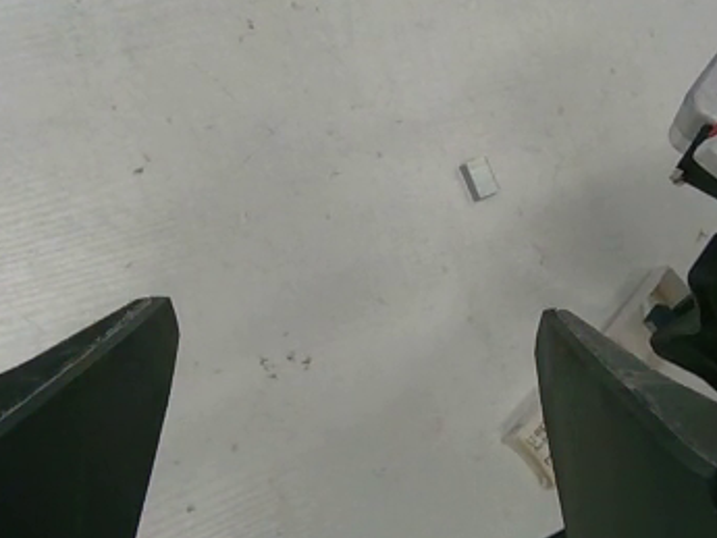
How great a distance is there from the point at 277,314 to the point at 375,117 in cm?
10.4

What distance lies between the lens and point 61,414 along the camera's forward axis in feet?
0.333

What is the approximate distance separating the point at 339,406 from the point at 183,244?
97 mm

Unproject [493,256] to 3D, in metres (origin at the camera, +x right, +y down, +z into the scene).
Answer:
(0.065, -0.006, 0.393)

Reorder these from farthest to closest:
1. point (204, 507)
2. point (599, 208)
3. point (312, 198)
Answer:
point (599, 208) → point (312, 198) → point (204, 507)

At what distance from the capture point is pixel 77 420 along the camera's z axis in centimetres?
10.7

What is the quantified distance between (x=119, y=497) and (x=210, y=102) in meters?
0.259

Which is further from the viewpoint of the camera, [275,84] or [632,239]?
[632,239]

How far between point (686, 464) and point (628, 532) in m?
0.020

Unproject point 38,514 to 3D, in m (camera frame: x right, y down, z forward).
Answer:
(-0.037, 0.028, 0.096)

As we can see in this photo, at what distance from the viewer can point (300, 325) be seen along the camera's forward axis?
358 mm

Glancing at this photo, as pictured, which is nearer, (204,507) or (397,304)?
(204,507)

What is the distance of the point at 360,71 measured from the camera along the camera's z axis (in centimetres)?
38.3

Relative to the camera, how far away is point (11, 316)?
1.054 ft

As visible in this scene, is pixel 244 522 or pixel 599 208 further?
pixel 599 208

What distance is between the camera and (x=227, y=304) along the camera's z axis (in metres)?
0.349

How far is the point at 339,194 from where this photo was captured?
0.372m

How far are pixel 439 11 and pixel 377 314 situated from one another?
0.156 m

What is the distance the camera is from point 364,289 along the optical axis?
37.0cm

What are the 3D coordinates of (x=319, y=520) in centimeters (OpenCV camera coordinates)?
(-1.6, 10.6, 35.0)

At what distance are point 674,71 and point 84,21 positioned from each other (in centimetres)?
31.0

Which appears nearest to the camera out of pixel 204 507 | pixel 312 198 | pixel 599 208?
pixel 204 507

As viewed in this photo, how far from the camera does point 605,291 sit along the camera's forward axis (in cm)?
41.1
